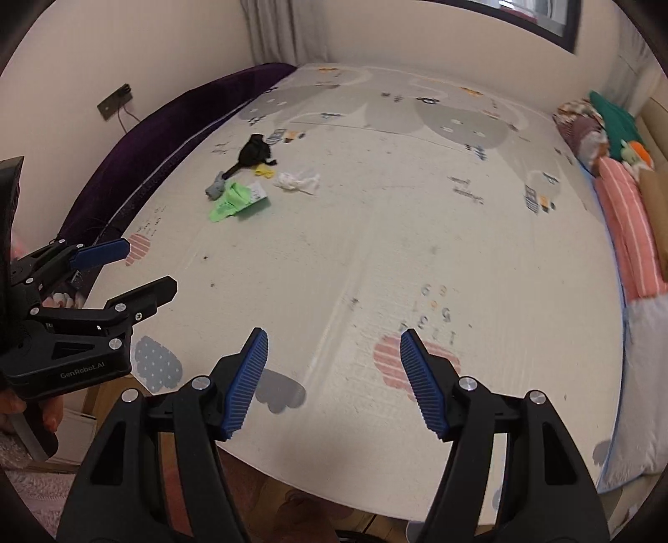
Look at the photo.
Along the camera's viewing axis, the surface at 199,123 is 84.2 cm out.
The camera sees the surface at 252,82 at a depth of 97.8 cm.
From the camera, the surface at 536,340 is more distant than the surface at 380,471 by 7.3 cm.
